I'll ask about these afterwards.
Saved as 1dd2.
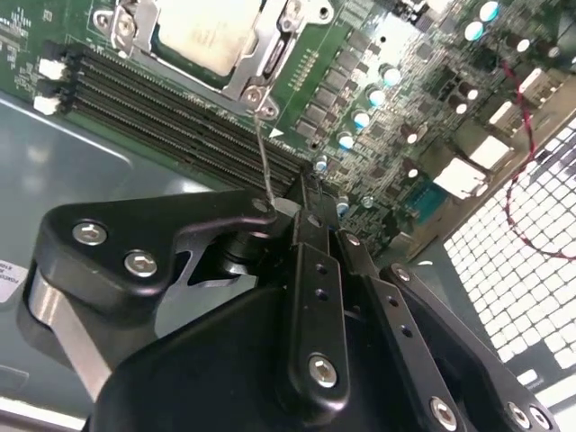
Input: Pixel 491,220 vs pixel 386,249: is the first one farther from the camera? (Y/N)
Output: N
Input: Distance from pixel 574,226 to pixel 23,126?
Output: 27.0 cm
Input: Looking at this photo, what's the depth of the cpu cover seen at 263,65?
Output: 18.0 cm
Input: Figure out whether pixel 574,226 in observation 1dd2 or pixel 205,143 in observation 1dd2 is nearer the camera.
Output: Pixel 574,226 in observation 1dd2
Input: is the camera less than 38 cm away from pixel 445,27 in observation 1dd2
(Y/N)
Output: Y
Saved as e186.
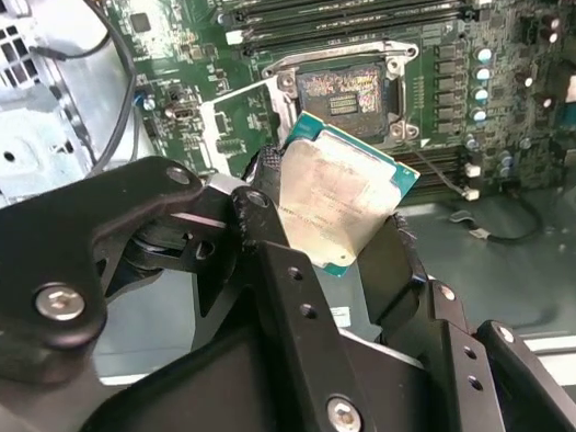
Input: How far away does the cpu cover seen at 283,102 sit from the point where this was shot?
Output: 29.6 cm
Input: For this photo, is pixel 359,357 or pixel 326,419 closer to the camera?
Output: Pixel 326,419
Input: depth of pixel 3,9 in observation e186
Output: 28.0 cm
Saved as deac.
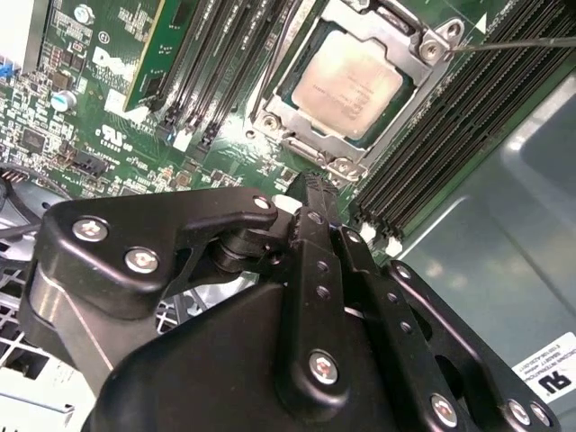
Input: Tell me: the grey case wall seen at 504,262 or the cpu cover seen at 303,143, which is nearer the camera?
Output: The grey case wall
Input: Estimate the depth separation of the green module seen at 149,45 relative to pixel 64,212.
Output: 6.9 cm
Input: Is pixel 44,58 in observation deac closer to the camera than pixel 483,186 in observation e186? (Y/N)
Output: Y
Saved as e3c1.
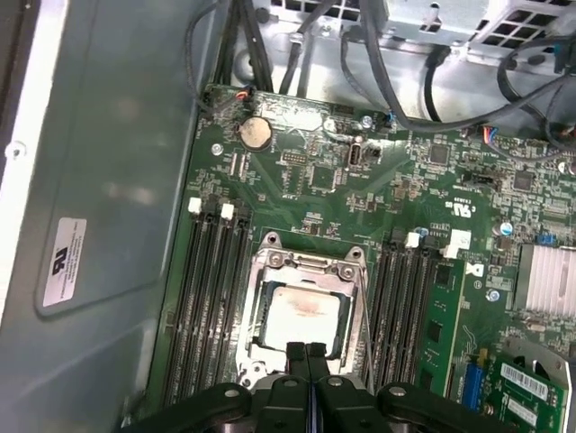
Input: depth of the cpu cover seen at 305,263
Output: 22.7 cm
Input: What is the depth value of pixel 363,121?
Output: 23.7 cm
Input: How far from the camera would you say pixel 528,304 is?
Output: 22.1 cm
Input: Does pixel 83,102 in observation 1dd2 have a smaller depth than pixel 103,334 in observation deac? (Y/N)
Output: N
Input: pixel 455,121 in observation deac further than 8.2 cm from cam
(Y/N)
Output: Y
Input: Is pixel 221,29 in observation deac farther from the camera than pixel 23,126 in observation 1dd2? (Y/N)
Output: N
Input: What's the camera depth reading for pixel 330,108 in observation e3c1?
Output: 23.8 cm
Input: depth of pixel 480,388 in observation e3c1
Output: 21.6 cm
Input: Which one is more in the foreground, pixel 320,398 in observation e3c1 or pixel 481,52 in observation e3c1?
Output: Pixel 320,398 in observation e3c1
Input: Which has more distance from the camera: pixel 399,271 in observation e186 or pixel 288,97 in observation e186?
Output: Pixel 288,97 in observation e186
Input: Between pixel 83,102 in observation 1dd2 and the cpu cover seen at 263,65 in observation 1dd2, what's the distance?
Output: 10.3 cm
